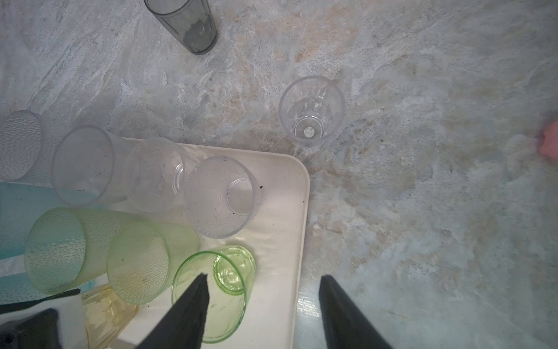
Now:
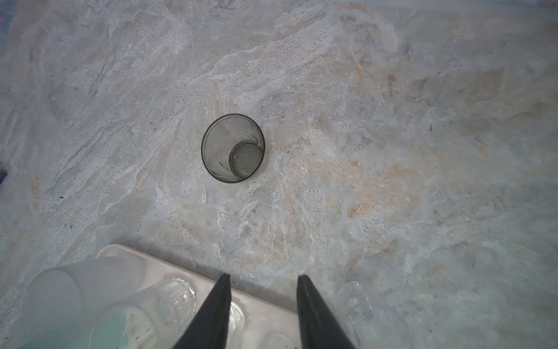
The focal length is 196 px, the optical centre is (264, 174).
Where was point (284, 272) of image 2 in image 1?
[243, 125]
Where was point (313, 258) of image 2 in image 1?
[268, 106]
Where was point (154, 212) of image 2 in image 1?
[121, 104]
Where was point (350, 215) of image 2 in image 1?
[297, 60]
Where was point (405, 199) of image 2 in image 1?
[346, 32]
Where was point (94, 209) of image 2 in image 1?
[67, 116]
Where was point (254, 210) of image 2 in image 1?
[210, 79]
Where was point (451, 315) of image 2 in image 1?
[399, 121]
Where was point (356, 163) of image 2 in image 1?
[298, 14]
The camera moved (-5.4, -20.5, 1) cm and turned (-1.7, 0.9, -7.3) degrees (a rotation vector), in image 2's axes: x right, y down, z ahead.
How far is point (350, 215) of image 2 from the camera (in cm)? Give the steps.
Same point in image 1: (297, 60)
Lens distortion: small, but non-square pixels can throw off triangulation
Estimated depth ~ 26.5 cm
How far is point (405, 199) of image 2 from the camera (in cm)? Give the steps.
Same point in image 1: (346, 32)
Lens distortion: small, but non-square pixels can throw off triangulation
Estimated depth ~ 25.7 cm
